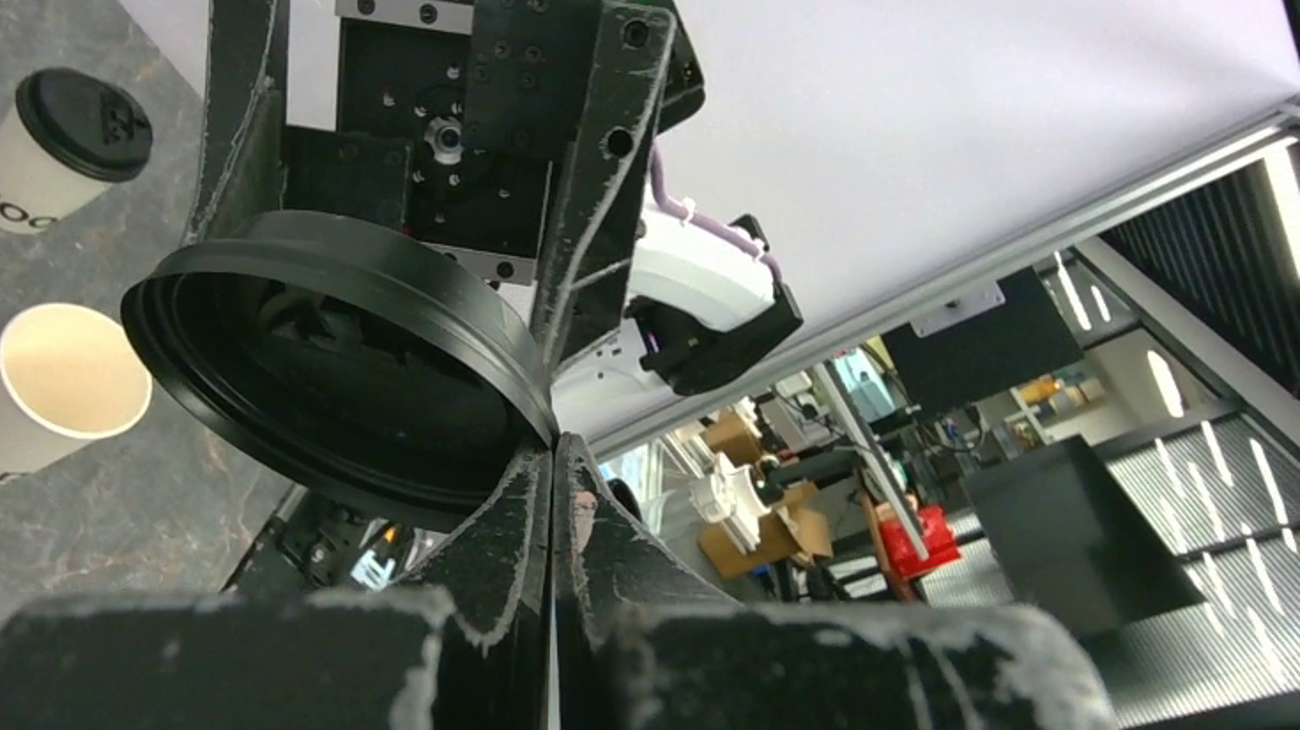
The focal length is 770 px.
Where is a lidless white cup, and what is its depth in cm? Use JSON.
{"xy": [57, 389], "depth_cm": 50.4}
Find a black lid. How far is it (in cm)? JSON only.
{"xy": [84, 117], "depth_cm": 52.9}
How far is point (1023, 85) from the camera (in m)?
0.751
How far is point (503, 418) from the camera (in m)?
0.152
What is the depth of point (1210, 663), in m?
3.300
